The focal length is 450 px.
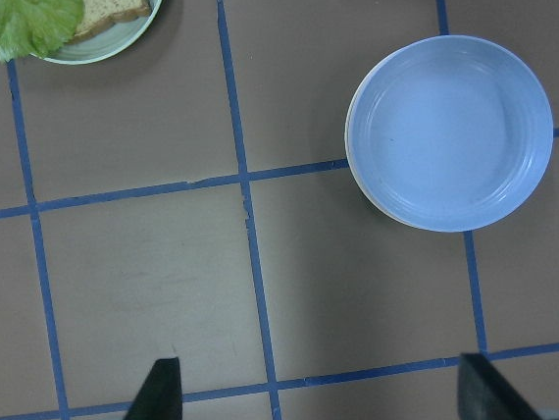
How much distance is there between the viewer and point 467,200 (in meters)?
0.497

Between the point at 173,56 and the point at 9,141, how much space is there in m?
0.209

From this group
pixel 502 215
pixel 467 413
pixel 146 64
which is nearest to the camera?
pixel 467 413

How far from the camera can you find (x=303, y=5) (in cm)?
50.2

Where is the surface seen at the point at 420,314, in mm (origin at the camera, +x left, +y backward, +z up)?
(-159, -515, -118)

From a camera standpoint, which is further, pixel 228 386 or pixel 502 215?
pixel 228 386

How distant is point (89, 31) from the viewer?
0.486 meters

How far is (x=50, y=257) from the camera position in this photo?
517 millimetres

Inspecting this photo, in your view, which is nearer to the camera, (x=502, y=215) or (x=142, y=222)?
(x=502, y=215)

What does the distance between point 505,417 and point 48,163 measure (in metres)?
0.520

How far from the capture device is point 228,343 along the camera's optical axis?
518mm

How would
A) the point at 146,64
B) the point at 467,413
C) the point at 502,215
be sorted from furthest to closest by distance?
the point at 146,64
the point at 502,215
the point at 467,413

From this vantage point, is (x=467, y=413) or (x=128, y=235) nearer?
(x=467, y=413)

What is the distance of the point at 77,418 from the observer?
0.526m

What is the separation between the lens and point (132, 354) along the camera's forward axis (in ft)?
1.706

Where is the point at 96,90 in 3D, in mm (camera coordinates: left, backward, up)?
(205, -509, 134)

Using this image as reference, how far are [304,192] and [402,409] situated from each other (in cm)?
27.1

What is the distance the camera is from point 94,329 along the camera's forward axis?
1.704 ft

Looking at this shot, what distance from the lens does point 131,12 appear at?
1.586ft

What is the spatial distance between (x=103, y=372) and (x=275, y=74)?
0.390 m

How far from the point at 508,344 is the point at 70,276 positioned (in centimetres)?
50.2

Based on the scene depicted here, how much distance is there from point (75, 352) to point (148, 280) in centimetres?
12.0

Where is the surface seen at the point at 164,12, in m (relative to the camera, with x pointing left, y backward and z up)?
(0.129, -0.505, 0.221)
